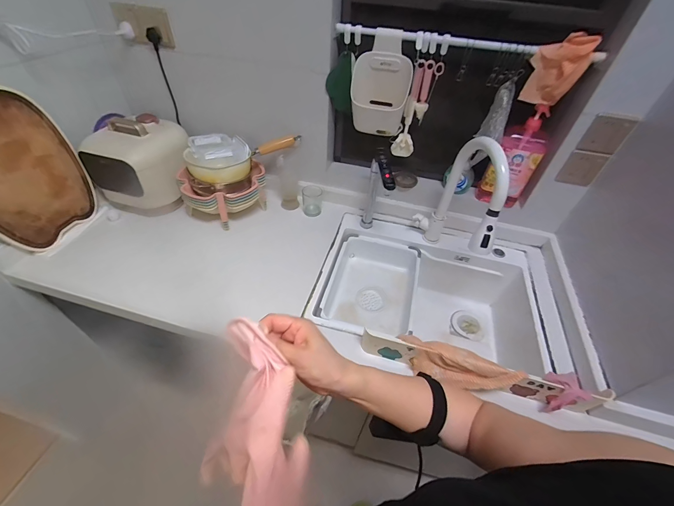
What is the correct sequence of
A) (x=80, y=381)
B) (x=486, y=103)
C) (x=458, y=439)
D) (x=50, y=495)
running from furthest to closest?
(x=50, y=495) > (x=80, y=381) > (x=486, y=103) > (x=458, y=439)

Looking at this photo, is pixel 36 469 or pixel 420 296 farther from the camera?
pixel 36 469

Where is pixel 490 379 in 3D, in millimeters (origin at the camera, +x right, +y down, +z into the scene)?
(313, 258, 611)

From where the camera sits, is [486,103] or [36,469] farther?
[36,469]

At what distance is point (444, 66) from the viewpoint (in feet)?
2.519

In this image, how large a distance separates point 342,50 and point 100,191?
2.808 feet

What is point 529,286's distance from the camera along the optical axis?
0.879m

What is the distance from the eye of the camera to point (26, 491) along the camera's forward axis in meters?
1.349

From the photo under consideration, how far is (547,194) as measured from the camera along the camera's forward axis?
93.9 centimetres

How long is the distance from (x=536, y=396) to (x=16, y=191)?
130.3 centimetres

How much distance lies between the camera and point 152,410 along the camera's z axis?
1.167 m

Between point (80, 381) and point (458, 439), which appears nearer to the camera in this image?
point (458, 439)

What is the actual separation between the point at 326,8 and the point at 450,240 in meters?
0.725

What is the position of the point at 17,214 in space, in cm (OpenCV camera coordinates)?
(-80.2, -9.6, 75.7)

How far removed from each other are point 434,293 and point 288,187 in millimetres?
624

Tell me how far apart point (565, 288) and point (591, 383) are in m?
0.260

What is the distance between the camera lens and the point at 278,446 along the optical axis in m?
0.266

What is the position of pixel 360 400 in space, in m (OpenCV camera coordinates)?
(0.027, 0.170, 0.347)

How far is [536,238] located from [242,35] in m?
1.069

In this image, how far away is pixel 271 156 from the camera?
37.95 inches

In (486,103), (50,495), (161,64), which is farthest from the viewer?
(50,495)

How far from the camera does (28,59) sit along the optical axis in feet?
2.424

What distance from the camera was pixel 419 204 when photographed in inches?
38.89
